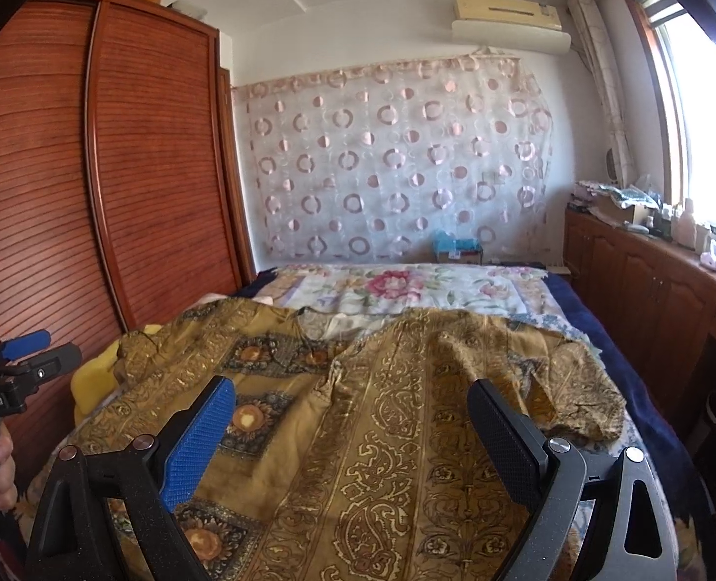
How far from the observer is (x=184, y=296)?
1.07m

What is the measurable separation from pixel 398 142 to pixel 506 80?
0.95 m

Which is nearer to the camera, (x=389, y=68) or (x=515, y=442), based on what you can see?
(x=515, y=442)

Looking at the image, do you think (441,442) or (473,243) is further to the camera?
(473,243)

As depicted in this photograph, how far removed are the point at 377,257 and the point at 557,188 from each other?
1.48 metres

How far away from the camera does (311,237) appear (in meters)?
2.33

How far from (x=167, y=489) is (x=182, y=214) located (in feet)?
4.06

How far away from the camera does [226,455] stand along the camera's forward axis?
24.8 cm

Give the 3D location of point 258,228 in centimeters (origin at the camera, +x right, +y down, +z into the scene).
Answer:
(-82.1, -51.5, 238.6)

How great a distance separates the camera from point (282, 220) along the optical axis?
2.32 meters

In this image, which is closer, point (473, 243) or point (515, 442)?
point (515, 442)

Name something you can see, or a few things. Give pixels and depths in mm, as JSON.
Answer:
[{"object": "golden-brown patterned shirt", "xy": [399, 437], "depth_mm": 262}]

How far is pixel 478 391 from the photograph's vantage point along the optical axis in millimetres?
98

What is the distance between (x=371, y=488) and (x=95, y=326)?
945 mm

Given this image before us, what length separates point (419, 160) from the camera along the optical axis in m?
1.95

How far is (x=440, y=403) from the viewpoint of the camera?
0.30m

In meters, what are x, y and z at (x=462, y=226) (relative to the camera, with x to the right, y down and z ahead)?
(0.750, -0.460, 2.060)

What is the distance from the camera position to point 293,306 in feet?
3.89
